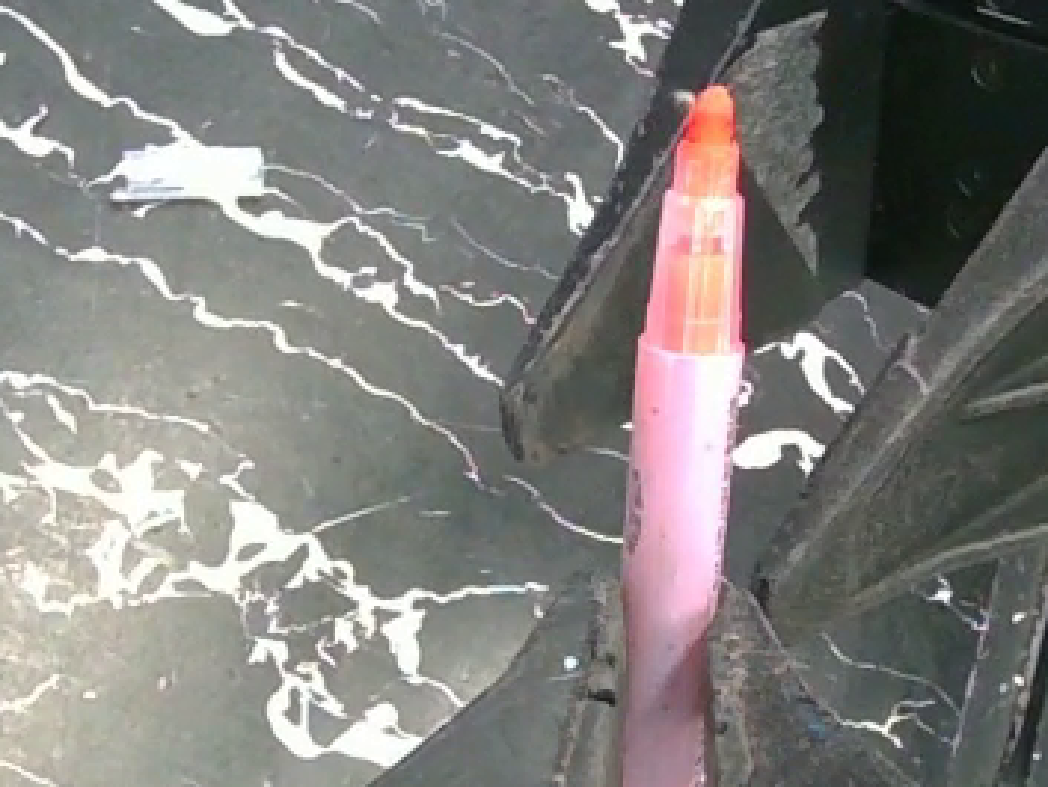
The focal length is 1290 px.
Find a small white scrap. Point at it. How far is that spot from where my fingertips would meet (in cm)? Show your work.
Where the fingertips would meet: at (663, 605), depth: about 14.9 cm
Small white scrap: at (167, 173), depth: about 38.8 cm
Ahead = object depth - fingertip depth = 38.8 - 14.9 = 23.9 cm
Right of the fingertips: about -15.4 cm
Down from the fingertips: about -10.2 cm
Straight-line distance = sqrt(ahead^2 + right^2 + down^2) = sqrt(23.9^2 + (-15.4)^2 + (-10.2)^2) = 30.2 cm
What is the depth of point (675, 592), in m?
0.14
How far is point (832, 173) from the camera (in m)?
0.20
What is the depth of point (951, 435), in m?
0.15
